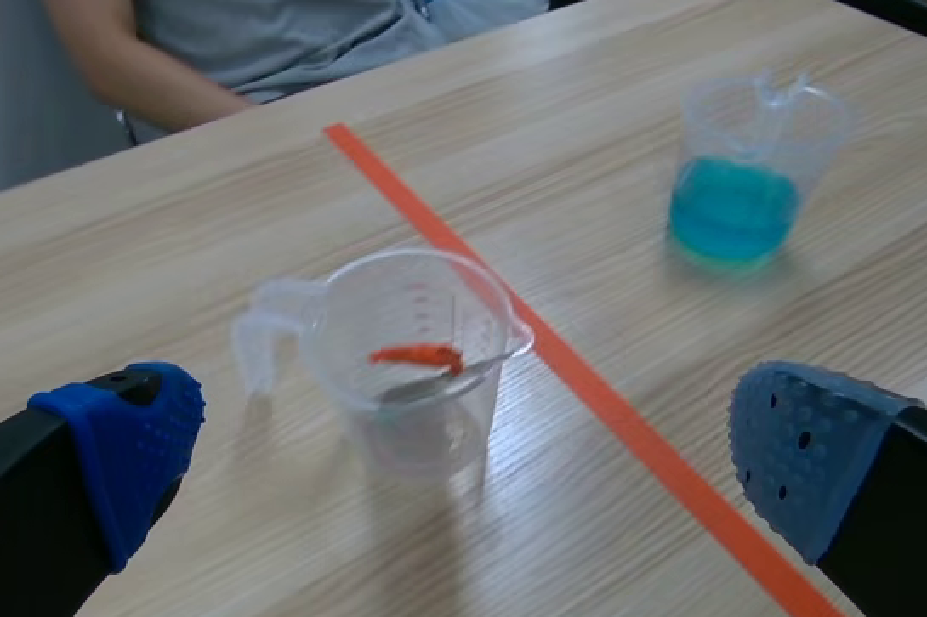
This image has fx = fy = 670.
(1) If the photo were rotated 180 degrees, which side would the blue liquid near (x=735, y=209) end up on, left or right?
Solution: left
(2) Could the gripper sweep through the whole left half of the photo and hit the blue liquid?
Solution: no
